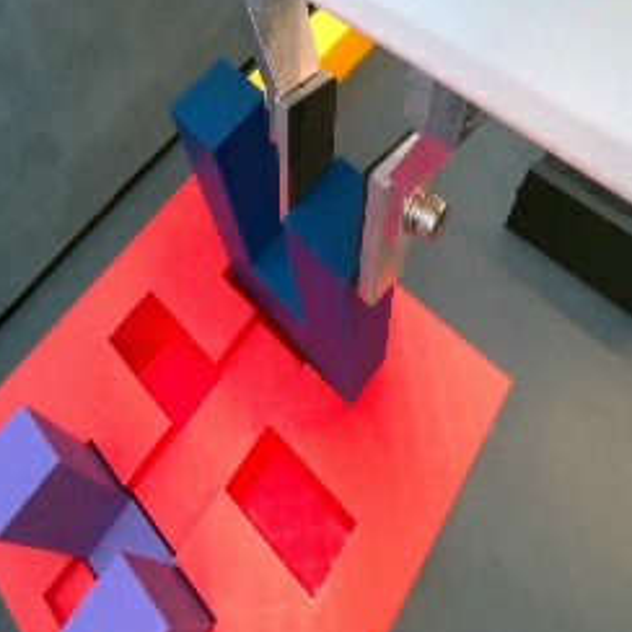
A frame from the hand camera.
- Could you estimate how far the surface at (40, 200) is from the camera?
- 32.1 cm
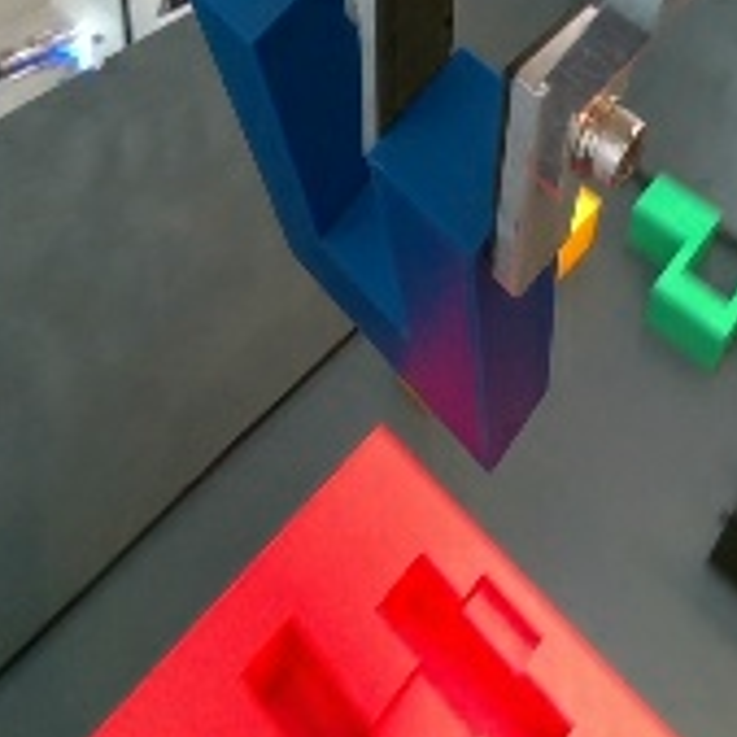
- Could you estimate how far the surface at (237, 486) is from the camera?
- 47.3 cm
